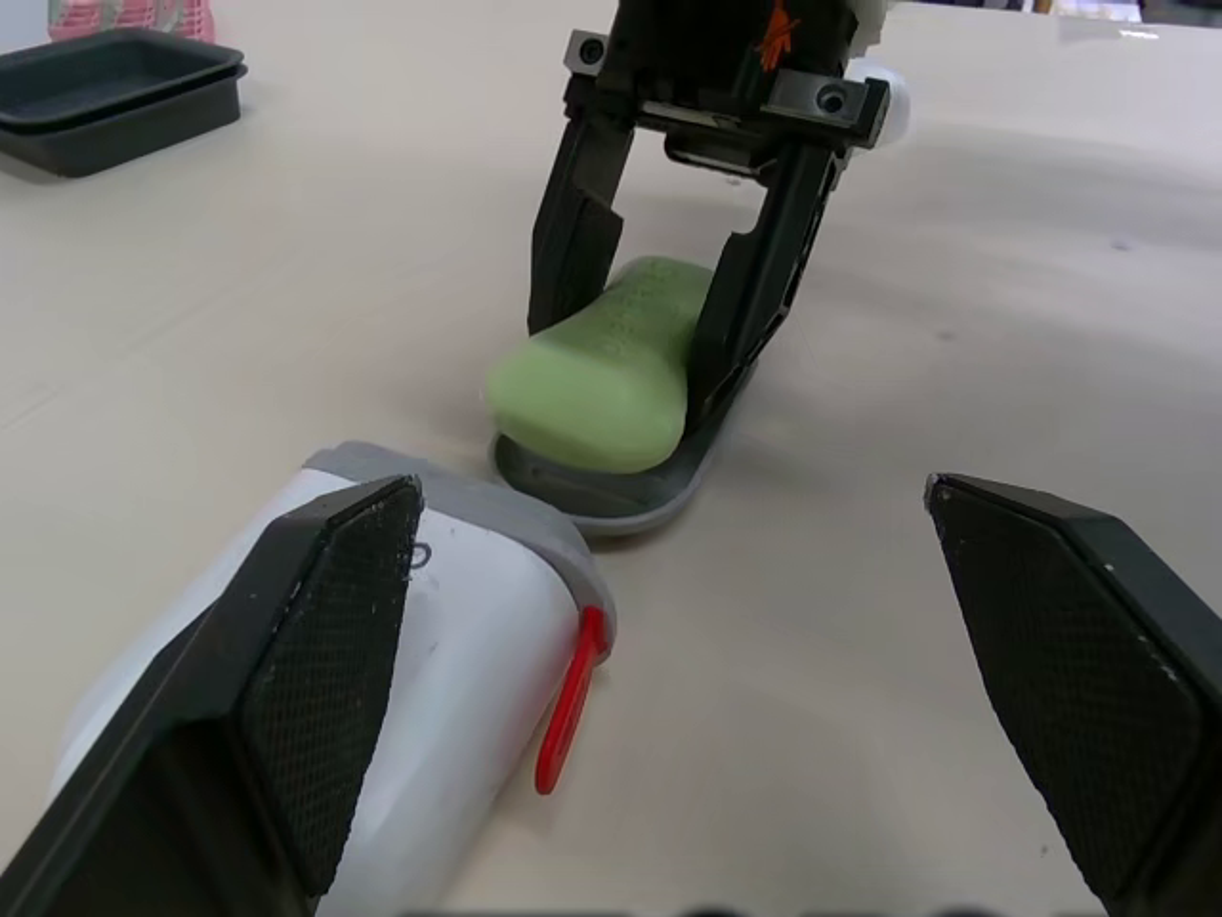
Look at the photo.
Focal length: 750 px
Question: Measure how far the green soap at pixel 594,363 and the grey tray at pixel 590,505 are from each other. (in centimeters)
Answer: 3 centimeters

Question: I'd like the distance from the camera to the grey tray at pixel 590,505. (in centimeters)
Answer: 17 centimeters

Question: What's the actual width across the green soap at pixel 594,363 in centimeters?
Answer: 4 centimeters

